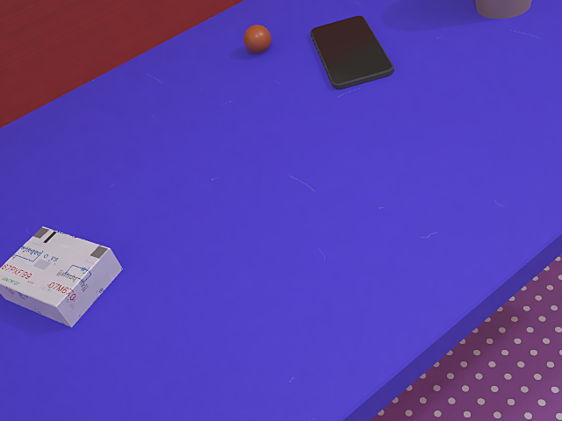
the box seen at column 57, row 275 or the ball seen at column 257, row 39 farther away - The ball.
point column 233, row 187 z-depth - 603 millimetres.
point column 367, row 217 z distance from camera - 532 millimetres.
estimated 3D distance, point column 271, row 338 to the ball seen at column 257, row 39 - 431 millimetres.
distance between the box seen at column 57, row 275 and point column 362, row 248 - 257 millimetres.
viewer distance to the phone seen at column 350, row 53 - 722 millimetres.
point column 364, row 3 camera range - 824 millimetres.
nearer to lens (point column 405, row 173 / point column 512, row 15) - Point column 405, row 173.
